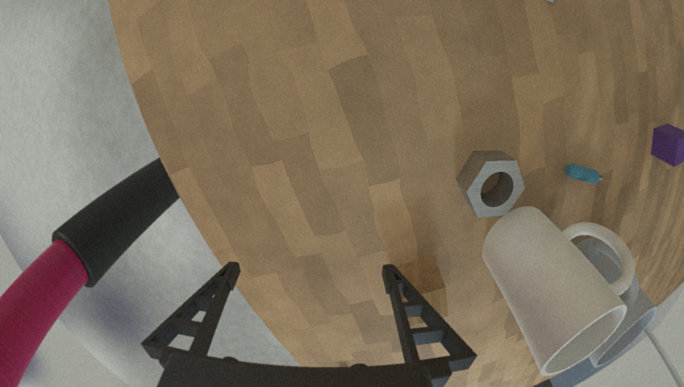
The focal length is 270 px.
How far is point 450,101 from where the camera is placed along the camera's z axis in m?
0.15

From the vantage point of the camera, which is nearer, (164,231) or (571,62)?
(571,62)

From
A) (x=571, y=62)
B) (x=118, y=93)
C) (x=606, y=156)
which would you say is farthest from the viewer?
(x=118, y=93)

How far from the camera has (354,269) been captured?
0.20 metres

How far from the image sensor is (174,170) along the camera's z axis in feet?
0.56

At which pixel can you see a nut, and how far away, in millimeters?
[502,189], 160 millimeters

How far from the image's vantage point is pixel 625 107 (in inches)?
5.14

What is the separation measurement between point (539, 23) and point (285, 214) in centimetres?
22.0

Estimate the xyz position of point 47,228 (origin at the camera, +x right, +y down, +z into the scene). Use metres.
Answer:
(-2.146, 0.256, 1.096)

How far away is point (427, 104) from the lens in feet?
0.48

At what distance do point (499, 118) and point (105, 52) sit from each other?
125.5 centimetres

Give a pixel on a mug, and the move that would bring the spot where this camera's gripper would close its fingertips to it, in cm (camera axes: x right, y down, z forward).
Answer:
(556, 285), offset (13.5, 1.7, -1.0)

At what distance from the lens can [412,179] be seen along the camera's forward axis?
17.0cm

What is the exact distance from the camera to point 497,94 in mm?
142

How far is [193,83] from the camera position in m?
0.14

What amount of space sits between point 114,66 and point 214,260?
922 mm

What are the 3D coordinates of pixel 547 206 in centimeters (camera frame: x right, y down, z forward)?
(16.8, 1.1, 17.5)

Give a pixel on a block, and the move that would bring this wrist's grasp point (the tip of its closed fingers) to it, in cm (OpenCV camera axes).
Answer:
(426, 285), offset (7.4, 2.9, 5.3)

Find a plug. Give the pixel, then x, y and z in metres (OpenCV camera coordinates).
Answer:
[582, 173], at (0.186, -0.015, 0.149)

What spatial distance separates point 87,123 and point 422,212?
1.37 m

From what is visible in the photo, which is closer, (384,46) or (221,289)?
(221,289)
